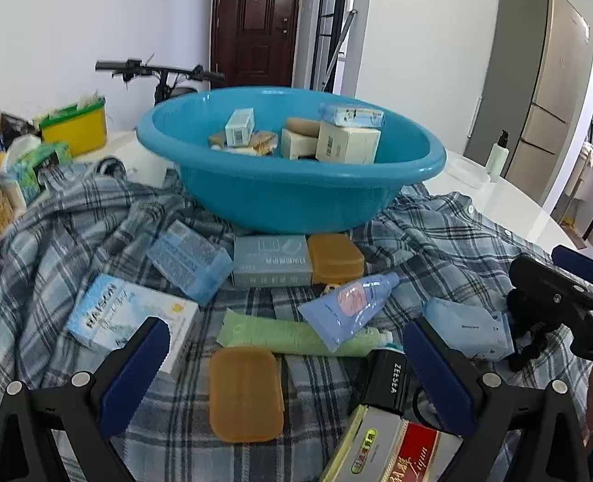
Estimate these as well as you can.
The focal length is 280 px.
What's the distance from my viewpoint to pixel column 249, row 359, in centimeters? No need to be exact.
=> 16 centimeters.
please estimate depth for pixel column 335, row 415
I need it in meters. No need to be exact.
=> The depth is 0.15 meters.
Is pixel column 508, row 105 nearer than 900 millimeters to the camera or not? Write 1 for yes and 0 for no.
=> 0
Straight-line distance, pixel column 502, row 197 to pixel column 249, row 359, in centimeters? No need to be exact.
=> approx 55 centimeters
